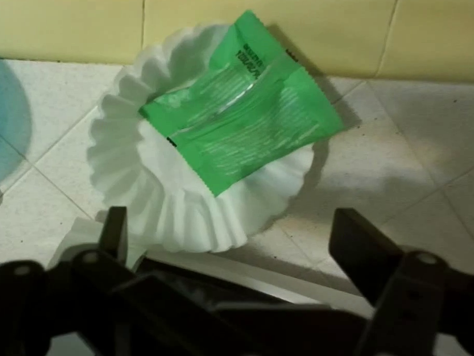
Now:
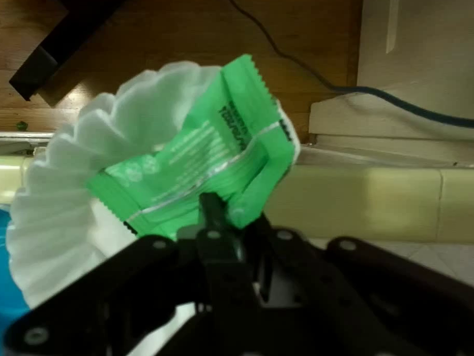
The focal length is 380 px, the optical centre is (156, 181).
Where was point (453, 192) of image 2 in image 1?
[405, 17]
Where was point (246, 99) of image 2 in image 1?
moved
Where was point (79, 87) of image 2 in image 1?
out of view
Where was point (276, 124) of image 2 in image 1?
moved
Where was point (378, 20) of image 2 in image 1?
out of view
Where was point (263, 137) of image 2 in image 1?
moved
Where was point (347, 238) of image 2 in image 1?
on the gripper
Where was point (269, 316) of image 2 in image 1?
on the gripper
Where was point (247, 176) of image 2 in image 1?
moved
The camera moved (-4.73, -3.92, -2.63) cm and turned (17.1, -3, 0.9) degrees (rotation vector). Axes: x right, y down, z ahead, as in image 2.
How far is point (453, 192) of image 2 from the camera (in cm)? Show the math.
In image 1: (405, 17)
Lens distortion: small
Without the rotation = (405, 17) rotated by (-17.1, 3, -0.9) degrees = (411, 132)
Parallax in y = 132 - 192 = -60 px
Pixels from centre = 132 - 181 = -49 px
Depth = (focal length × move down - pixels from centre × move ahead) / parallax = (380 × (-3.92) - (-49) × (-2.63)) / (-60) = (-1489.6 - 128.87) / (-60) = -1618.47 / (-60) = 27.0 cm
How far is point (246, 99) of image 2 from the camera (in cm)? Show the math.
In image 1: it moved, so can't triangulate
Estimated depth ≈ 15.0 cm
